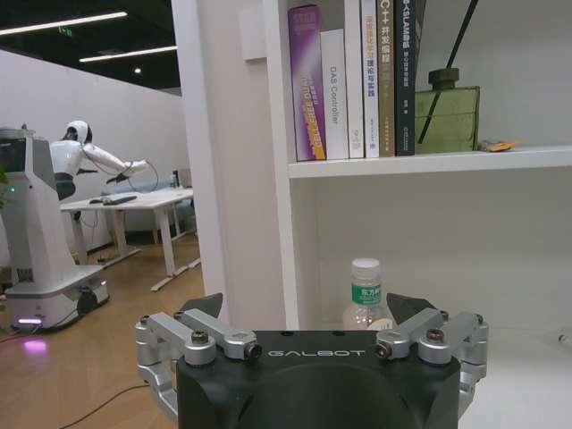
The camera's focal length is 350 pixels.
Please report the distance between the lens and point (365, 50). Measure in m. Leave out the unit.
0.450

From where this photo was taken, how far away is point (550, 277) in m? Leave out the unit.
0.635

Say which is more distant from the camera: point (551, 339) or point (133, 128).
point (133, 128)

i need the depth for point (392, 131)
Measure in m. Leave out the unit.
0.463

Depth check: which is nearer the camera, point (290, 61) or point (321, 208)?
point (290, 61)

